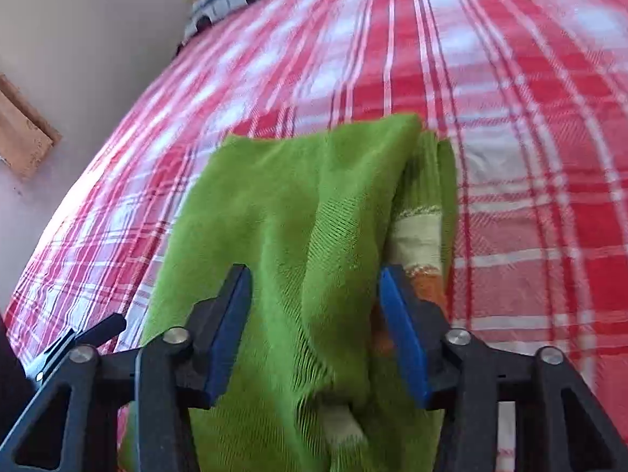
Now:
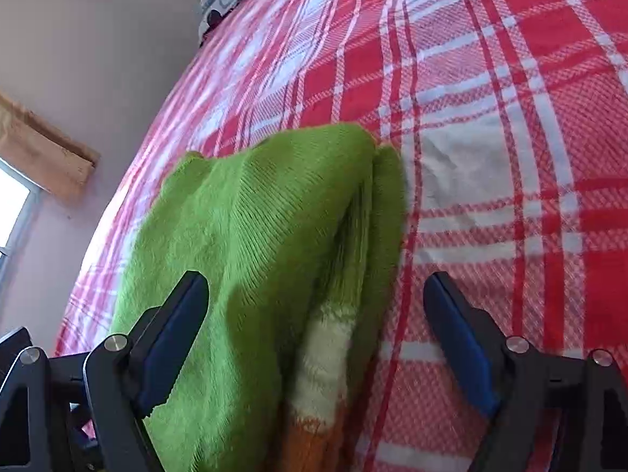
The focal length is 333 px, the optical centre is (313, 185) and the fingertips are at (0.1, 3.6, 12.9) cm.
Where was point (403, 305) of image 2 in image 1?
[469, 251]
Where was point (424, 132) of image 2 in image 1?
[464, 139]
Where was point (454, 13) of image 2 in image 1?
[482, 66]
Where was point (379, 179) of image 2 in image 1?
[441, 158]
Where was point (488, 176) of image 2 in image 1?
[510, 167]
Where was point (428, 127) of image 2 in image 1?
[467, 136]
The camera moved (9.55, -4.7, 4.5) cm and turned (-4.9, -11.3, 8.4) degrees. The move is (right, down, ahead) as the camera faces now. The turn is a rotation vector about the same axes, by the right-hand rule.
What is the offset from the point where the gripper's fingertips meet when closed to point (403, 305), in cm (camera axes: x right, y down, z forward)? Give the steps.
In image 1: (469, 251)
Lens distortion: too large to triangulate
Estimated depth ≈ 11.9 cm
Right of the camera ≈ 3.5 cm
Down from the camera ≈ 4.6 cm
From the fingertips = (right, down, depth) − fingertips = (3.5, 4.6, 11.9) − (0.1, 3.6, 12.9) = (3.4, 1.0, -1.0) cm
Between the fingers? maybe
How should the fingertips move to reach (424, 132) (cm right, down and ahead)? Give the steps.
In image 1: (464, 139)
Lens distortion: too large to triangulate
Estimated depth ≈ 15.7 cm
Right of the camera ≈ 5.5 cm
Down from the camera ≈ -2.6 cm
From the fingertips = (right, down, depth) − fingertips = (5.5, -2.6, 15.7) − (0.1, 3.6, 12.9) = (5.4, -6.2, 2.8) cm
Between the fingers? no
